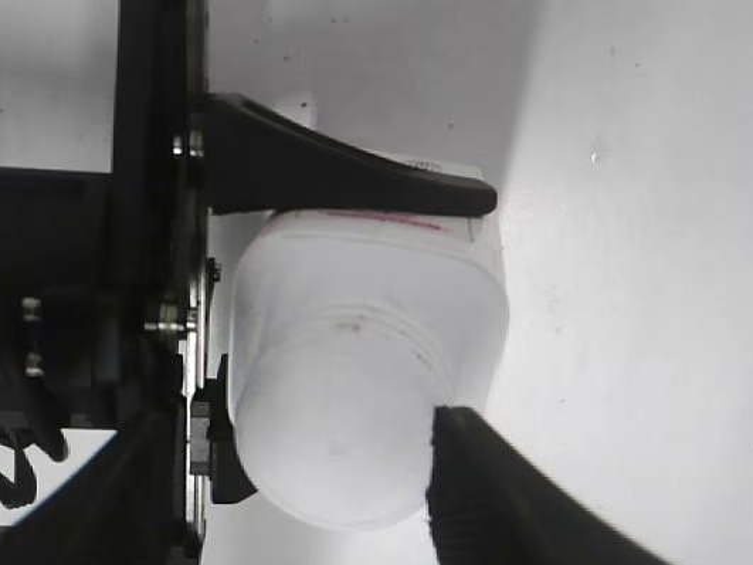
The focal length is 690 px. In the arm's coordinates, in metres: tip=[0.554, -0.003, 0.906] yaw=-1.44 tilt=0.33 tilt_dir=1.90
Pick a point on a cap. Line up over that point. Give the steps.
Cap: at (342, 442)
Spot straight below the gripper: (306, 453)
Gap right in the picture ≈ 0.005 m
Gap up in the picture ≈ 0.003 m
Picture right, in the arm's axes = (cos(yaw), sin(yaw)) = (cos(-1.44), sin(-1.44)) = (0.130, -0.991)
Picture up, in the arm's axes = (-sin(yaw), cos(yaw)) = (0.991, 0.130)
Move = gap right × picture right + gap up × picture up = 0.005 × (0.130, -0.991) + 0.003 × (0.991, 0.130) = (0.004, -0.005) m
New position = tip + move = (0.554, -0.003) + (0.004, -0.005) = (0.558, -0.008) m
Length of the move = √(0.004² + (-0.005)²) = 0.006 m
Lined up already (within 0.02 m)? 0.006 < 0.02, so yes
